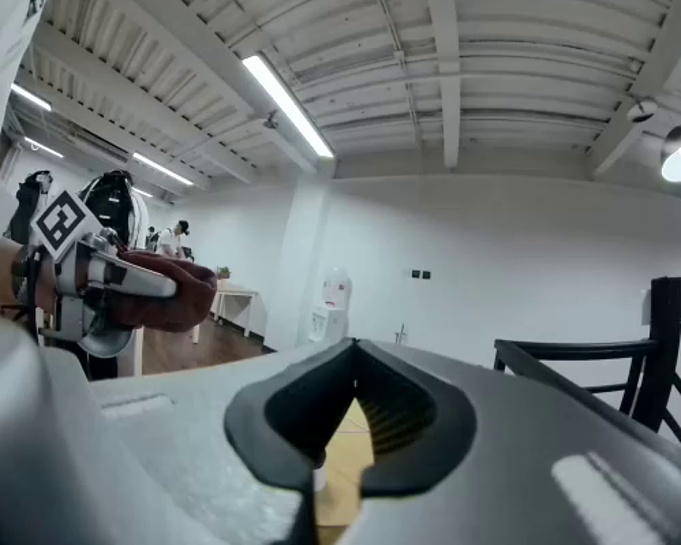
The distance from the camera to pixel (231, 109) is 1753 mm.
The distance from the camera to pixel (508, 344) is 557 mm.
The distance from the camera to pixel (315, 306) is 2225 mm.
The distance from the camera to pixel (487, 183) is 1614 mm.
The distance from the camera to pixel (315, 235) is 2430 mm.
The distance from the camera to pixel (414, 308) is 1942 mm.
